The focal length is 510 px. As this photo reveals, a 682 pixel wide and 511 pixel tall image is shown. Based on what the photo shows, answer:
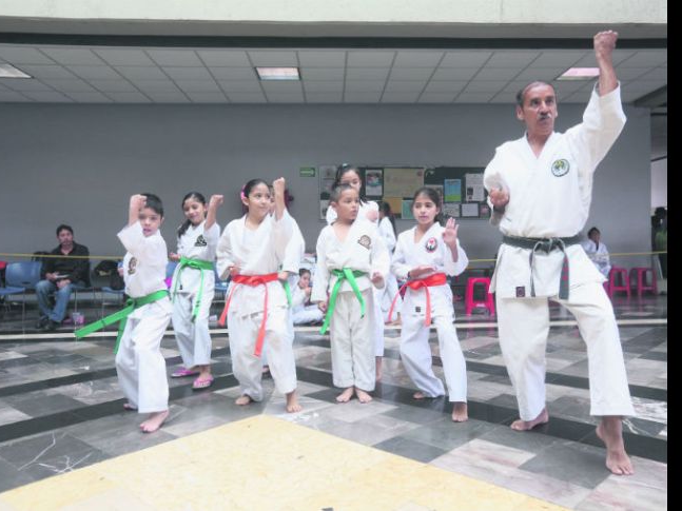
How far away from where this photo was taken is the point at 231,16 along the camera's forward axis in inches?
235

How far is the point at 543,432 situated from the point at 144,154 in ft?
26.6

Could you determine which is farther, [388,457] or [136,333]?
[136,333]

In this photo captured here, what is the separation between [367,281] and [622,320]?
4449 mm

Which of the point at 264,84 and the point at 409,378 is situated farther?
the point at 264,84

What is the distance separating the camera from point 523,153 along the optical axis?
8.02 feet

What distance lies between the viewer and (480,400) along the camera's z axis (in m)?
3.11

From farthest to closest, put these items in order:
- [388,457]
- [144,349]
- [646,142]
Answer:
1. [646,142]
2. [144,349]
3. [388,457]

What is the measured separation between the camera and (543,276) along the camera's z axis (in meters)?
2.30

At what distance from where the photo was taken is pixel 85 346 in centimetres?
502

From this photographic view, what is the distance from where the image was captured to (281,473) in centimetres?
207

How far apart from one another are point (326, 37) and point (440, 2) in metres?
1.46

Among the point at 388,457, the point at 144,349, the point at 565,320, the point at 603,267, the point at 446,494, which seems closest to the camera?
the point at 446,494

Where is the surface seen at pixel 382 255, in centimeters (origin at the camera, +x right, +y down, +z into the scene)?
(26, 0, 320)

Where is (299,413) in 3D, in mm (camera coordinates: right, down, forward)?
(-233, 894, 2879)

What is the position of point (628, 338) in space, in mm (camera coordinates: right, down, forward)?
(2832, 820, 5109)

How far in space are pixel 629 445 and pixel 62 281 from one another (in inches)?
253

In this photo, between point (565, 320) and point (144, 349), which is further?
point (565, 320)

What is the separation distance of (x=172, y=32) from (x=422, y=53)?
3214 millimetres

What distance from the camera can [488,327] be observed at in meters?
5.94

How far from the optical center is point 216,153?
29.2 ft

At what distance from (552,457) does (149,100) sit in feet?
27.5

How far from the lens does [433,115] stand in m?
9.17
